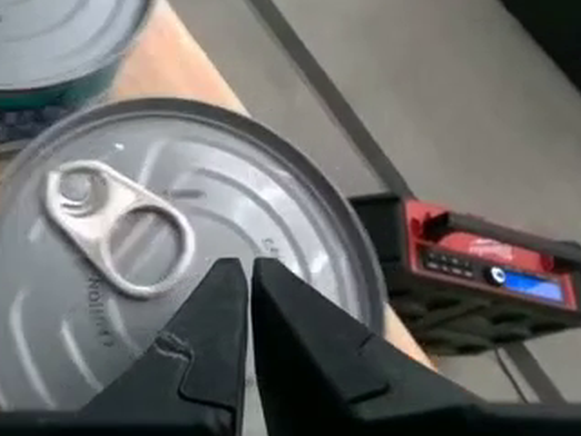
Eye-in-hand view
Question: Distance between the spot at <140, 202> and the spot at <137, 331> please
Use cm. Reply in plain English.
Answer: It's about 2.7 cm.

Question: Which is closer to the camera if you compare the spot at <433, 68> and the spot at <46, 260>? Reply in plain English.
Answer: Pretty sure it's the spot at <46, 260>.

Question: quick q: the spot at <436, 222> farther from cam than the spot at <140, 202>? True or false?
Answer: true

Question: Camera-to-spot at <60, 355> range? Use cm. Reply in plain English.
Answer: The camera is 10.8 cm from the spot at <60, 355>.

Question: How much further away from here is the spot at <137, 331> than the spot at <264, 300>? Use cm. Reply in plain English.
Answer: Roughly 2.5 cm.

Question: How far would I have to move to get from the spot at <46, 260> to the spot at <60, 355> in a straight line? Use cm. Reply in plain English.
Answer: They're about 1.9 cm apart.

